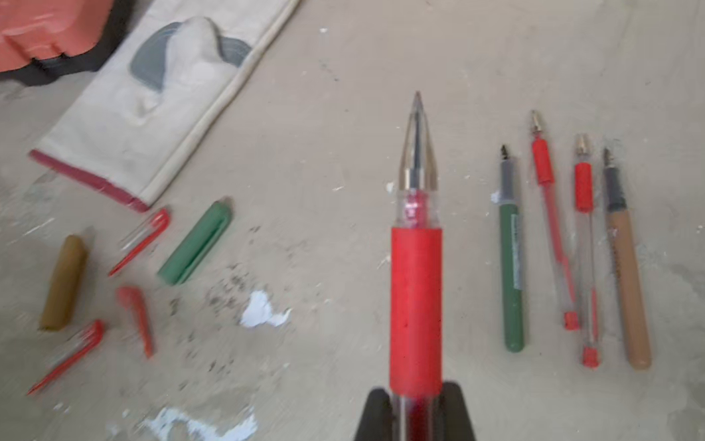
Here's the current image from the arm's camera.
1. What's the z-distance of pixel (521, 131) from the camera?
About 30.0 centimeters.
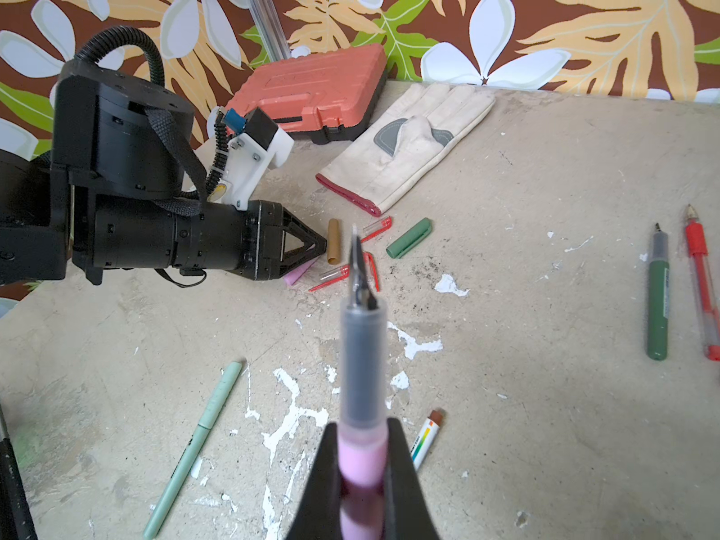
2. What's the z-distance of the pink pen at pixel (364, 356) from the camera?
About 6.3 centimeters.
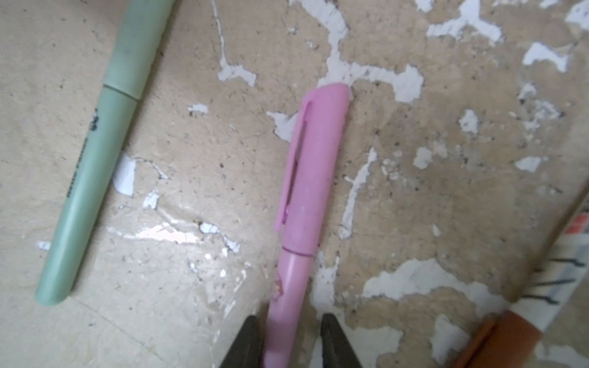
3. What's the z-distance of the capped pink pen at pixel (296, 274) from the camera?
About 8.8 centimeters.
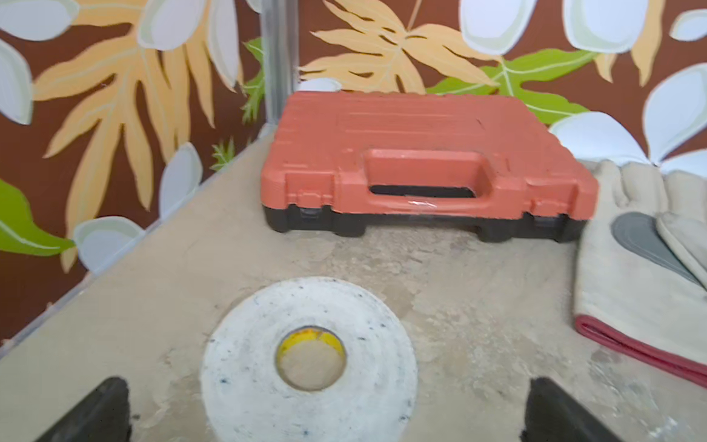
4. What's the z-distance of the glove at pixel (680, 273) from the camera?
About 31.9 centimeters.
